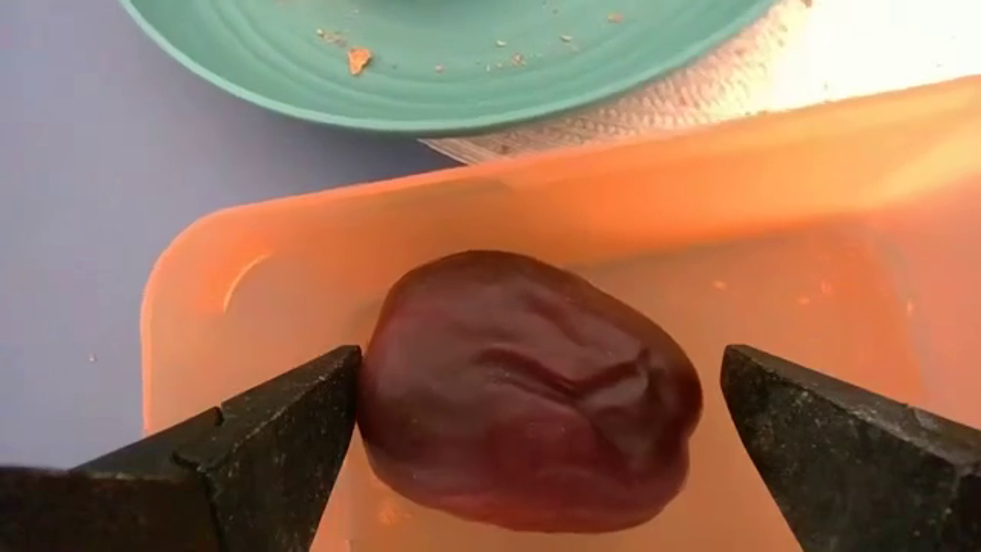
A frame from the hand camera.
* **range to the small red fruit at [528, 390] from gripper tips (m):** 0.020
